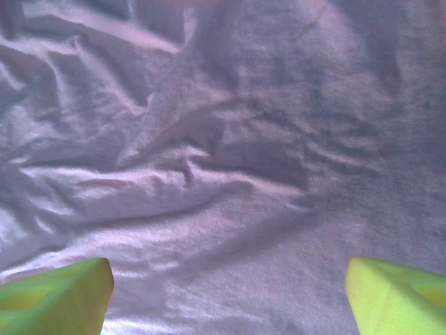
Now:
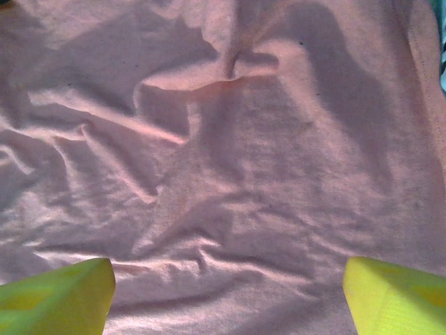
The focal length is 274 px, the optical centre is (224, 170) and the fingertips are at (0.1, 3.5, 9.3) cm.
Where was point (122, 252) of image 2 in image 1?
[107, 165]
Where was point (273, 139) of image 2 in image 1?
[272, 43]
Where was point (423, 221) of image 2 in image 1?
[433, 121]
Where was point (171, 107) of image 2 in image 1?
[166, 12]
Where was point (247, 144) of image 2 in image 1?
[244, 49]
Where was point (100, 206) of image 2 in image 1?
[88, 120]
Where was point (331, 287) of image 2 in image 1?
[326, 197]
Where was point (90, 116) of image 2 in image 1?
[84, 28]
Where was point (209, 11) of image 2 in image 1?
out of view
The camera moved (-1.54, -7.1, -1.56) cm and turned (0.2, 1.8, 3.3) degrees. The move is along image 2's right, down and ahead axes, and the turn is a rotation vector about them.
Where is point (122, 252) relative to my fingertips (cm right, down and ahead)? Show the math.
Match in image 1: (107, 165)
Lens distortion: small
With the camera's turn undone = (107, 165) rotated by (-0.2, -1.8, -3.3) degrees = (97, 173)
Shift in y = 173 − 252 = -79 px
Pixels from centre = 173 − 170 = 3 px
Depth = (focal length × move down − pixels from centre × move ahead) ÷ shift = (274 × (-7.1) − 3 × (-1.56)) ÷ (-79) = (-1945.4 − (-4.68)) ÷ (-79) = -1940.72 ÷ (-79) = 24.6 cm
Right of the camera ≈ -9.3 cm
Down from the camera ≈ 7.5 cm
Offset = (right, down, depth) − fingertips = (-9.3, 7.5, 24.6) − (0.1, 3.5, 9.3) = (-9.4, 4.0, 15.3) cm
Would the fingertips close on that exact spot? no
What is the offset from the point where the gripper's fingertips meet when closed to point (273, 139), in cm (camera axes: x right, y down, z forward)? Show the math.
Match in image 1: (272, 43)
Lens distortion: small
With the camera's turn undone = (272, 43) rotated by (-0.2, -1.8, -3.3) degrees = (256, 42)
Shift in y = 42 − 139 = -97 px
Pixels from centre = 42 − 170 = -128 px
Depth = (focal length × move down − pixels from centre × move ahead) ÷ shift = (274 × (-7.1) − (-128) × (-1.56)) ÷ (-97) = (-1945.4 − 199.68) ÷ (-97) = -2145.08 ÷ (-97) = 22.1 cm
Right of the camera = (x − centre x) × depth ÷ focal length = (273 − 224) × 22.1 ÷ 274 = 4.0 cm
Down from the camera = (y − centre y) × depth ÷ focal length = (139 − 170) × 22.1 ÷ 274 = -2.5 cm
Offset = (right, down, depth) − fingertips = (4.0, -2.5, 22.1) − (0.1, 3.5, 9.3) = (3.9, -6.0, 12.8) cm
Would the fingertips close on that exact spot? no
